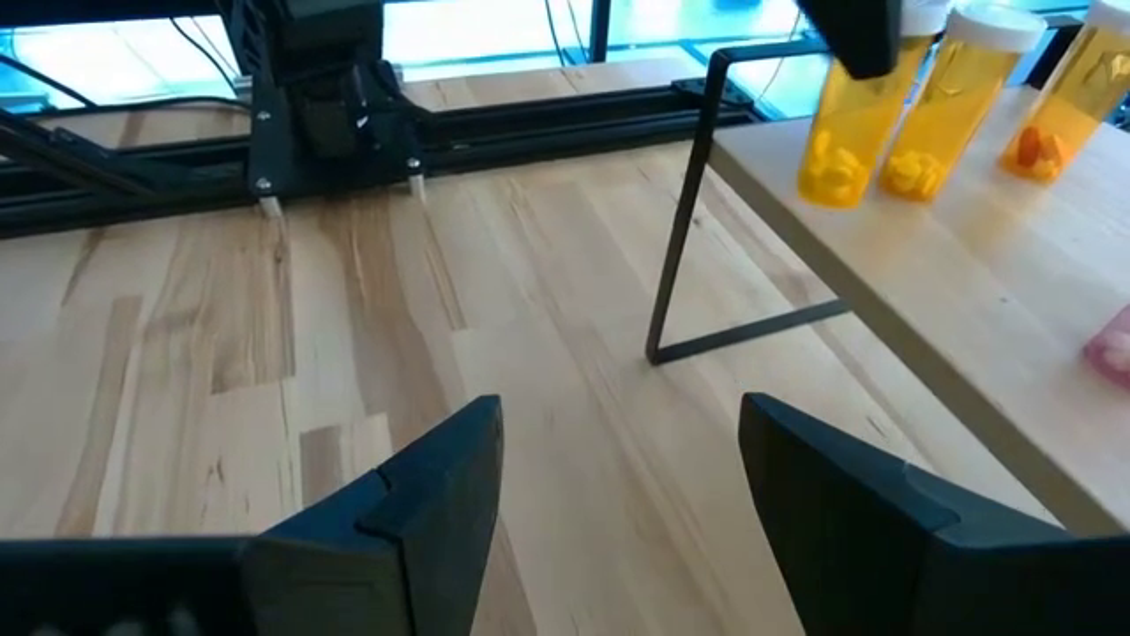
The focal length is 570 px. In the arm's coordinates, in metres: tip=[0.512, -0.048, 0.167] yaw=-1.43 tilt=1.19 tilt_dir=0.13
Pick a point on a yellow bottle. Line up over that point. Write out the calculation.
Yellow bottle: at (1088, 85)
Going straight down, the gripper lands: below the picture
Offset right in the picture: about 0.174 m
Offset up in the picture: about 0.142 m
Picture right, in the arm's axes = (cos(yaw), sin(yaw)) = (cos(-1.43), sin(-1.43)) = (0.140, -0.990)
Picture up, in the arm's axes = (-sin(yaw), cos(yaw)) = (0.990, 0.140)
Move = offset right * picture right + offset up * picture up = 0.174 * (0.140, -0.990) + 0.142 * (0.990, 0.140) = (0.165, -0.152) m
Goal = tip + move = (0.512, -0.048) + (0.165, -0.152) = (0.677, -0.200) m
Distance to move = sqrt(0.165^2 + (-0.152)^2) = 0.224 m
Lined up before moving (within 0.02 m)? 0.224 >= 0.02, so no
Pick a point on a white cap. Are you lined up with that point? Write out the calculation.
White cap: at (998, 27)
Going straight down, the gripper lands: below the picture
Offset right in the picture: about 0.114 m
Offset up in the picture: about 0.117 m
Picture right, in the arm's axes = (cos(yaw), sin(yaw)) = (cos(-1.43), sin(-1.43)) = (0.140, -0.990)
Picture up, in the arm's axes = (-sin(yaw), cos(yaw)) = (0.990, 0.140)
Move = offset right * picture right + offset up * picture up = 0.114 * (0.140, -0.990) + 0.117 * (0.990, 0.140) = (0.132, -0.096) m
Goal = tip + move = (0.512, -0.048) + (0.132, -0.096) = (0.644, -0.144) m
Distance to move = sqrt(0.132^2 + (-0.096)^2) = 0.163 m
Lined up (within 0.02 m)? 0.163 >= 0.02, so no
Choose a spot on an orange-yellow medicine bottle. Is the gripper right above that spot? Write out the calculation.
Orange-yellow medicine bottle: at (860, 103)
Going straight down, the gripper lands: below the picture
Offset right in the picture: about 0.076 m
Offset up in the picture: about 0.107 m
Picture right, in the arm's axes = (cos(yaw), sin(yaw)) = (cos(-1.43), sin(-1.43)) = (0.140, -0.990)
Picture up, in the arm's axes = (-sin(yaw), cos(yaw)) = (0.990, 0.140)
Move = offset right * picture right + offset up * picture up = 0.076 * (0.140, -0.990) + 0.107 * (0.990, 0.140) = (0.117, -0.060) m
Goal = tip + move = (0.512, -0.048) + (0.117, -0.060) = (0.629, -0.108) m
Distance to move = sqrt(0.117^2 + (-0.060)^2) = 0.131 m
Lined up (within 0.02 m)? 0.131 >= 0.02, so no
